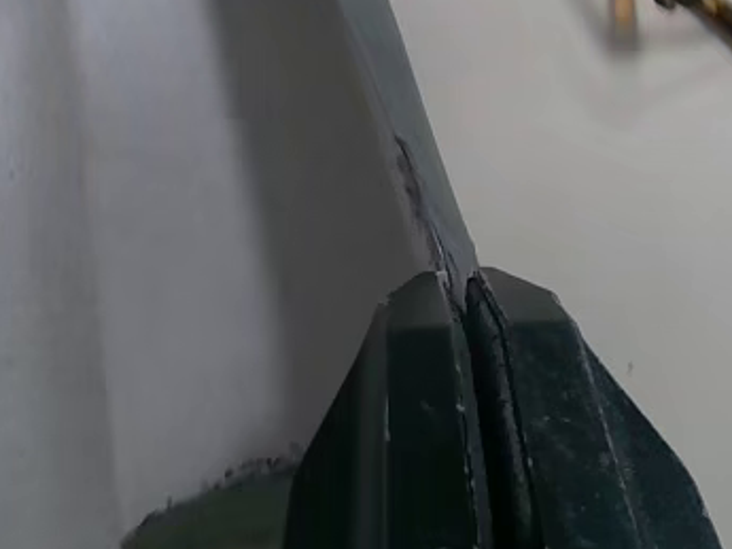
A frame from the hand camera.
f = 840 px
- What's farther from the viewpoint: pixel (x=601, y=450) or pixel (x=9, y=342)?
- Pixel (x=9, y=342).
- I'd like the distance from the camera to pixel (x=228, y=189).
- Approximately 14.2 centimeters.
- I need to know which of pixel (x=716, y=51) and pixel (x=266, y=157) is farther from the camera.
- Pixel (x=716, y=51).
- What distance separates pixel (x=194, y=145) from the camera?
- Approximately 14.6 centimeters.
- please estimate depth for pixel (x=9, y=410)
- Approximately 12.3 centimeters.
